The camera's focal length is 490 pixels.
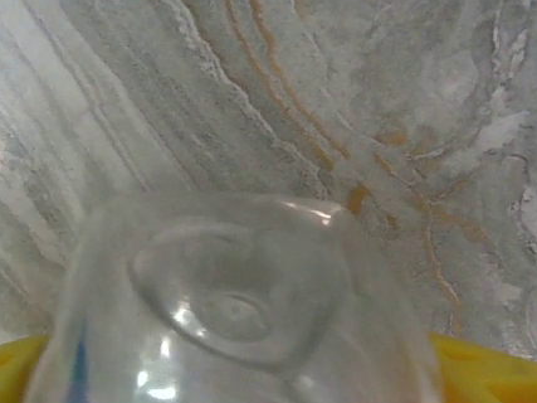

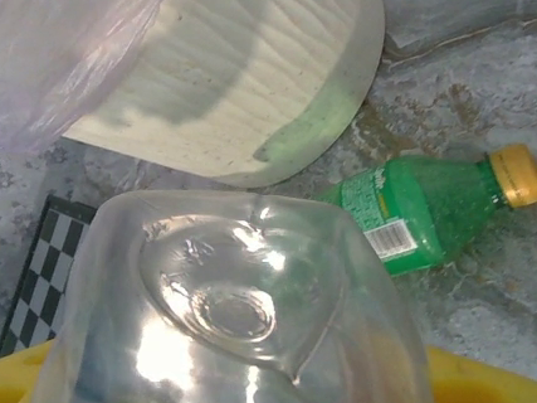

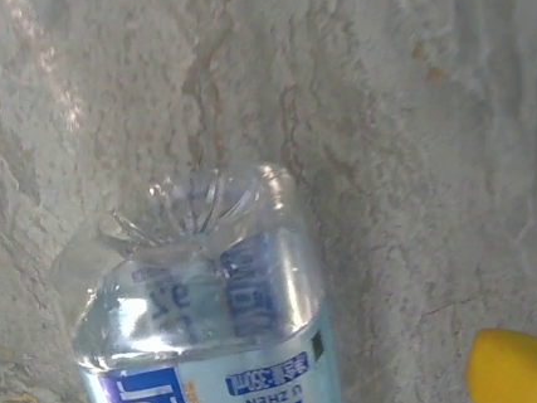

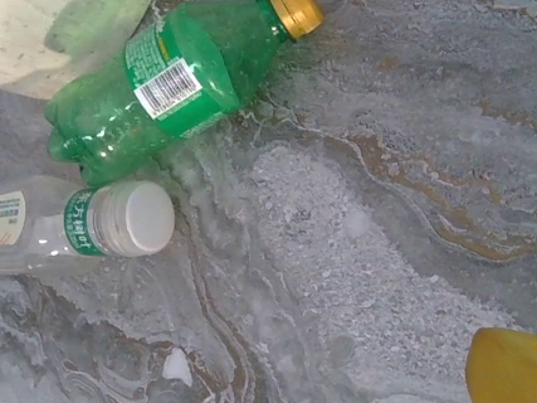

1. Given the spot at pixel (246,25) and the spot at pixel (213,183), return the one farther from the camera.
The spot at pixel (213,183), by depth.
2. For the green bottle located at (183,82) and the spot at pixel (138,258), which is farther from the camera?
The more distant is the spot at pixel (138,258).
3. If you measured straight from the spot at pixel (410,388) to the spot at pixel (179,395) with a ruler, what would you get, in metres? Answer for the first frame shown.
That's roughly 0.039 metres.
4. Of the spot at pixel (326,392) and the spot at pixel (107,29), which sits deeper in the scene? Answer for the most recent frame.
The spot at pixel (107,29) is the farther one.
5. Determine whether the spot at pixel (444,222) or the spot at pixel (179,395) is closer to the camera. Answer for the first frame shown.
Pretty sure it's the spot at pixel (179,395).
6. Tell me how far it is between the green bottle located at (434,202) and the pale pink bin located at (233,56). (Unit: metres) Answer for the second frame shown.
Estimated: 0.134 metres.
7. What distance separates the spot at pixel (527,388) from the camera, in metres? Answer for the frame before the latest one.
Around 0.083 metres.
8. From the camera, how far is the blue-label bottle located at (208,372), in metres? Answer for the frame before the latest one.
The depth is 0.096 metres.
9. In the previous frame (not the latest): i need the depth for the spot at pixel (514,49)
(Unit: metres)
Around 0.132 metres.
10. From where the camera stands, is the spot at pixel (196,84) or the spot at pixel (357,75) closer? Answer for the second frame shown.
The spot at pixel (196,84) is closer to the camera.
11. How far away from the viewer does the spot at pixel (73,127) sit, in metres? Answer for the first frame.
That's 0.080 metres.
